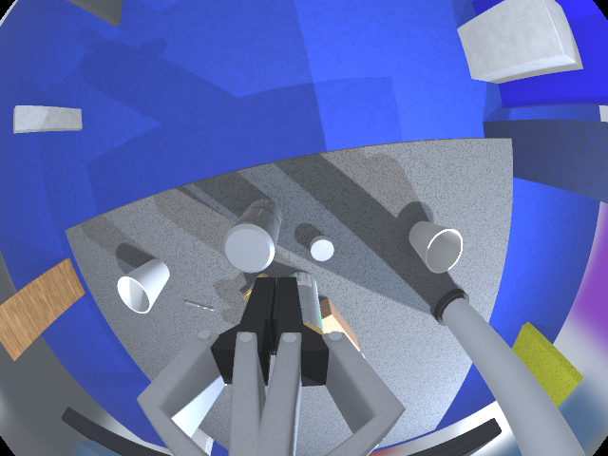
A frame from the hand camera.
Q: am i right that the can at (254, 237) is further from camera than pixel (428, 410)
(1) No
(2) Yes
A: (1)
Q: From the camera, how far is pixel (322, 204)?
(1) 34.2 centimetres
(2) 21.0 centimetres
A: (1)
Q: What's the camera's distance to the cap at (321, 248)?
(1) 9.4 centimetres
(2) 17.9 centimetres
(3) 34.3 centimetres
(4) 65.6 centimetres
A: (3)
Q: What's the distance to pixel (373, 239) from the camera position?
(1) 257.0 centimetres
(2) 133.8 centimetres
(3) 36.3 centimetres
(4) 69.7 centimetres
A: (3)
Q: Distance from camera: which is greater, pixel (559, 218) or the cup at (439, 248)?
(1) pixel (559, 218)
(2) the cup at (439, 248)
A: (1)
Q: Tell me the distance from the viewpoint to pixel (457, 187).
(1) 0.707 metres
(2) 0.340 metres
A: (2)
